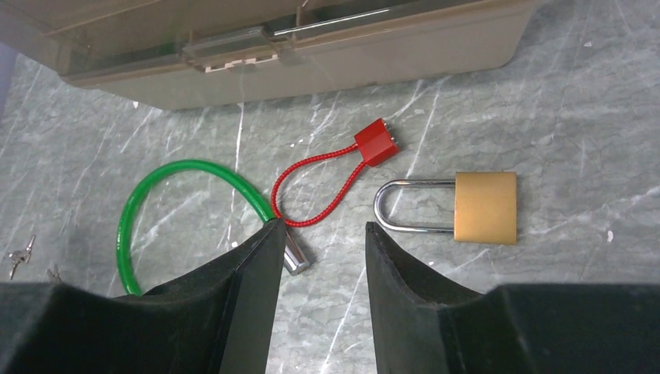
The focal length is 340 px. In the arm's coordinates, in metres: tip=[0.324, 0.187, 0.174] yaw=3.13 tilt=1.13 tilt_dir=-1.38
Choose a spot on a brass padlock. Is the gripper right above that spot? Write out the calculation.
Brass padlock: at (484, 202)
Going straight down, the gripper lands at: (402, 244)
Offset right in the image ≈ 0.069 m
Offset up in the image ≈ 0.031 m
Image right, in the arm's axes = (cos(yaw), sin(yaw)) = (cos(3.13), sin(3.13)) = (-1.000, 0.012)
Image up, in the arm's axes = (-sin(yaw), cos(yaw)) = (-0.012, -1.000)
Move = offset right × image right + offset up × image up = 0.069 × (-1.000, 0.012) + 0.031 × (-0.012, -1.000) = (-0.069, -0.030) m
New position = tip + move = (0.324, 0.187) + (-0.069, -0.030) = (0.255, 0.157) m
Distance to move = √((-0.069)² + (-0.030)²) = 0.075 m
Lined up (within 0.02 m)? 0.075 ≥ 0.02, so no
